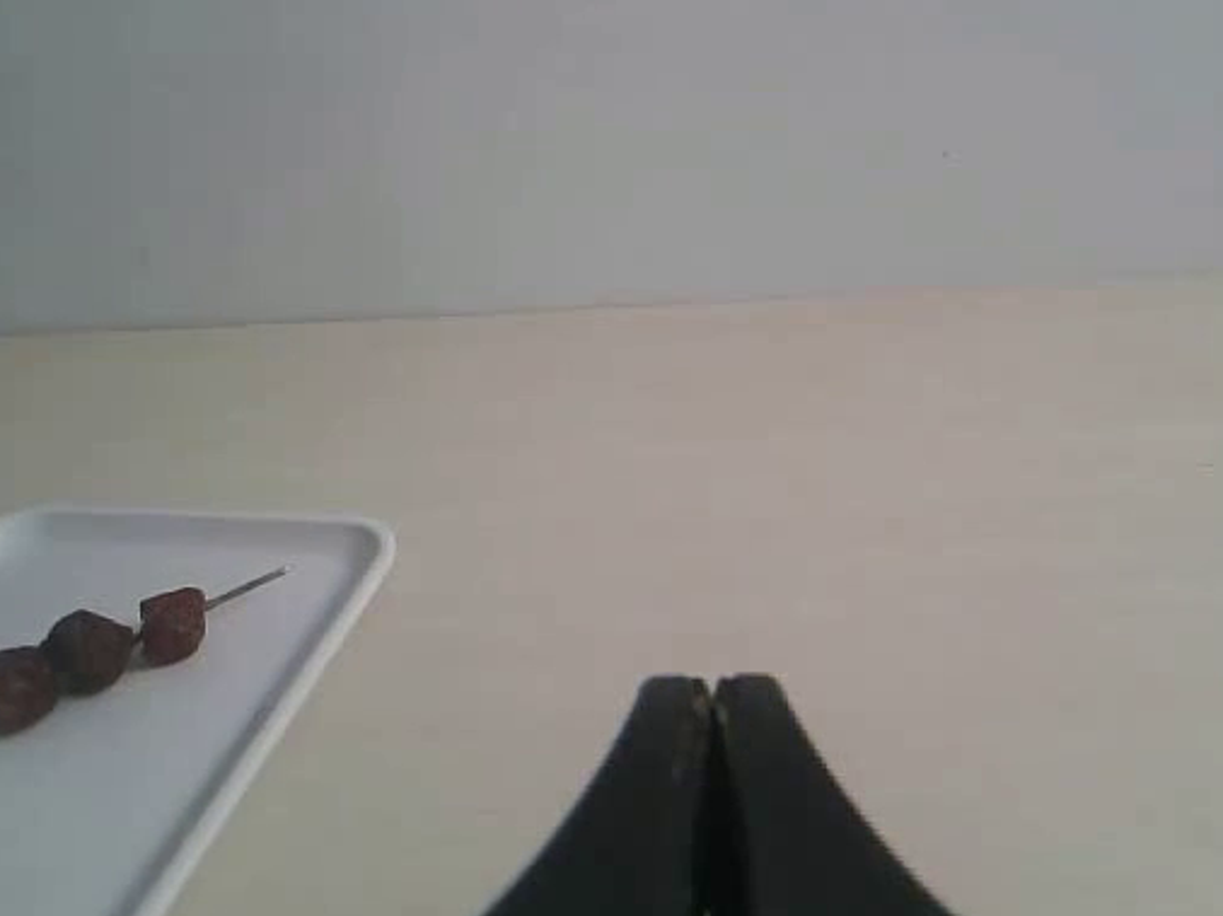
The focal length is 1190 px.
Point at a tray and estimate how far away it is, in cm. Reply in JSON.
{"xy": [303, 651], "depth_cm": 43.7}
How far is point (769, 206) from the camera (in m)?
0.636
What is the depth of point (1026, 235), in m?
0.633
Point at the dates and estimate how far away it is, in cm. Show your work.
Position in the image: (85, 651)
Edge pixels: (73, 612), (110, 686)
Apparent span = sqrt((110 - 73)^2 + (686 - 612)^2) = 83 px
Actual span ≈ 2.9 cm
Distance from the camera = focal length * actual span / apparent span = 1190 * 2.9 / 83 = 41.6 cm
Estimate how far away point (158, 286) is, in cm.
69.6
